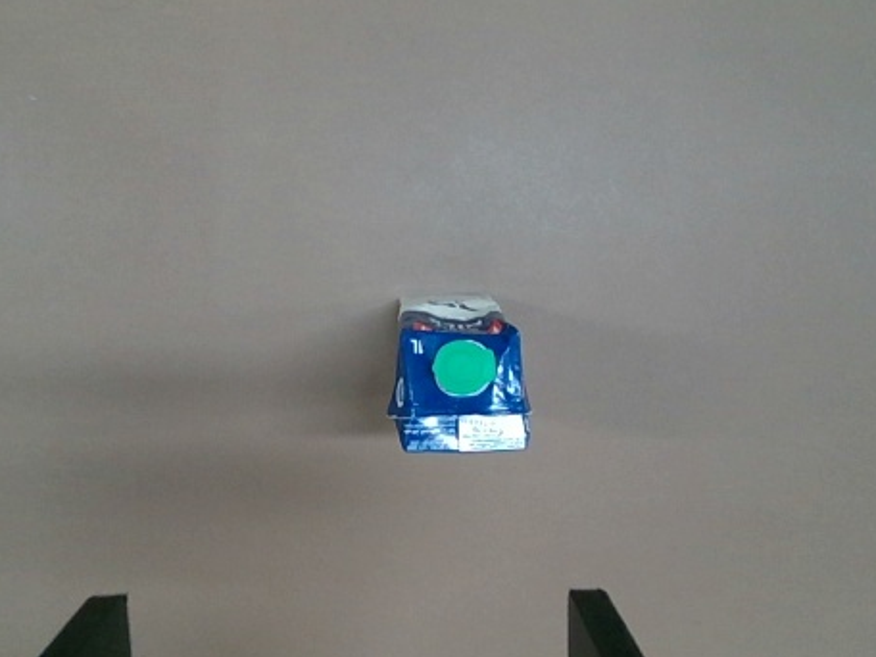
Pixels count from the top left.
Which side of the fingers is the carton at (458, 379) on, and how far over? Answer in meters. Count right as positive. 0.047
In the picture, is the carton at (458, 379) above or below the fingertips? above
